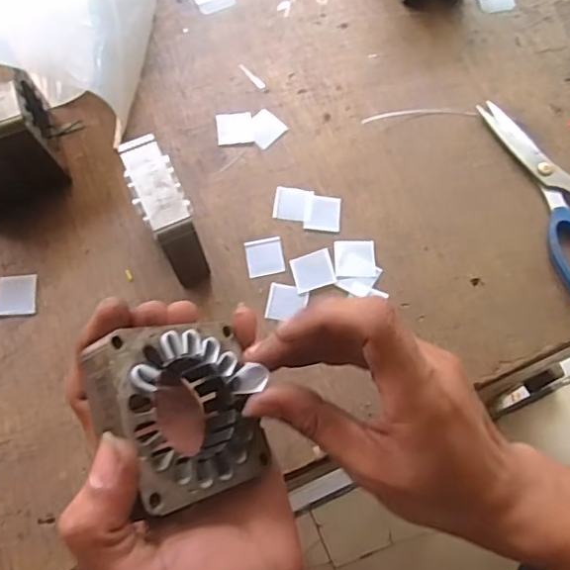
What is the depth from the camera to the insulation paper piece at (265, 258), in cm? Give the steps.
Opposite edges: (246, 261), (283, 254)
Real size across the view: about 2.7 cm
Size in the image = sqrt((283 - 246)^2 + (261 - 254)^2) = 38 px
Focal length: about 580 px
Depth = focal length * real size / size in the image = 580 * 2.7 / 38 = 41.2 cm
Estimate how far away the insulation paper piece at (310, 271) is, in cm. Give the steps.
Opposite edges: (292, 278), (333, 266)
Real size across the view: about 2.9 cm
Size in the image = sqrt((333 - 292)^2 + (278 - 266)^2) = 43 px
Depth = focal length * real size / size in the image = 580 * 2.9 / 43 = 39.1 cm
